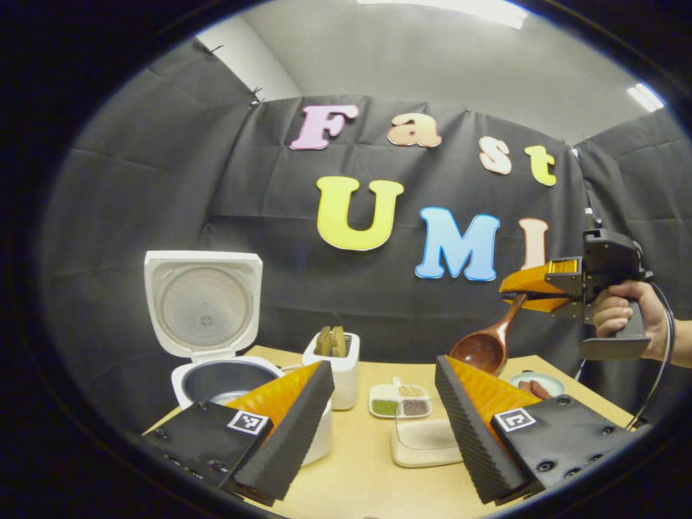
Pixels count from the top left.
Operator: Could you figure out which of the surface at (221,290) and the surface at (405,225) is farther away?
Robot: The surface at (405,225).
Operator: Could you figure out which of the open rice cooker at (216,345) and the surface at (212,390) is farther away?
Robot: The open rice cooker at (216,345).
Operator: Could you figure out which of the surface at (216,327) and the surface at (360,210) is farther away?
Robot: The surface at (360,210).
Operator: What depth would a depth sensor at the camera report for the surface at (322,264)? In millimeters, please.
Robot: 918 mm.
